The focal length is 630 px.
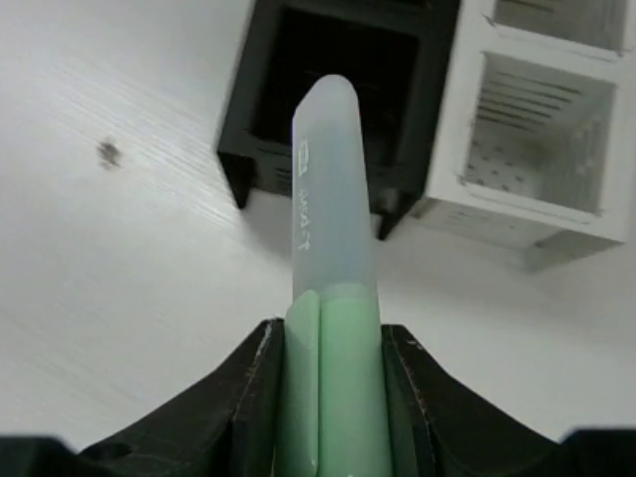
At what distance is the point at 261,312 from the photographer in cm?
42.9

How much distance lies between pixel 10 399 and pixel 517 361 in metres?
0.342

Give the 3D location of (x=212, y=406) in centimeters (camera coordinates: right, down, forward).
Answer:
(-1.6, 2.5, 9.3)

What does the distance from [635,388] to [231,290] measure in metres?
0.291

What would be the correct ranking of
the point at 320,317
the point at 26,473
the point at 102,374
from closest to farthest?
the point at 26,473, the point at 320,317, the point at 102,374

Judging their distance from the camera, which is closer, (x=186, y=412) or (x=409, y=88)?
(x=186, y=412)

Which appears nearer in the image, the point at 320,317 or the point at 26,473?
the point at 26,473

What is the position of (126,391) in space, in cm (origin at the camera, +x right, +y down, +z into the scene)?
(-12.7, 10.2, 41.5)

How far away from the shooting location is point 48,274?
1.403 ft

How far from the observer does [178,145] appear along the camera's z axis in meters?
0.449

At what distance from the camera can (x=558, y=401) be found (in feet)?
1.403

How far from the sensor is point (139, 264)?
1.416 ft

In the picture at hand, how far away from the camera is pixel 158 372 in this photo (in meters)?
0.419

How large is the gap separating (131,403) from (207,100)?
0.217 metres

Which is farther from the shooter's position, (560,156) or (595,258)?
(595,258)

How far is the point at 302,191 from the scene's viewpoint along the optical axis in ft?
0.533

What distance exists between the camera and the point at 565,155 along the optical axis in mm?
389

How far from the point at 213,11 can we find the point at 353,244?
37.4 centimetres

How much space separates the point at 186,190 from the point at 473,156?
20.3 cm

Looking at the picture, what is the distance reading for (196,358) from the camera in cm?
42.1

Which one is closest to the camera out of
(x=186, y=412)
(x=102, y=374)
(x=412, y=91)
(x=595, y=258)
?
(x=186, y=412)

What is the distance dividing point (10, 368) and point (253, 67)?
10.19 inches

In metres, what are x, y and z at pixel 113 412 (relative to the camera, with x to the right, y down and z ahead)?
(-0.134, 0.115, 0.413)
